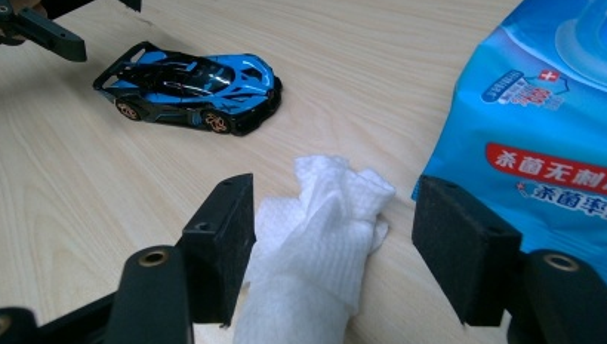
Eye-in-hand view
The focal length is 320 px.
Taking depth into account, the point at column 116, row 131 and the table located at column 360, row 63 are 20.9cm apart.
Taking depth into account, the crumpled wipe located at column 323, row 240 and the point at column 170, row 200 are 11.6cm apart.
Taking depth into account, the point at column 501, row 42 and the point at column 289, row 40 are 19.2cm apart.
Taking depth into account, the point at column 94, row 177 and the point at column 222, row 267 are 21.1cm apart.
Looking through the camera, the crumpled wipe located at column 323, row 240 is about 13.7cm away.
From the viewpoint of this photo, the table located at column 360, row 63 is 26.2cm away.
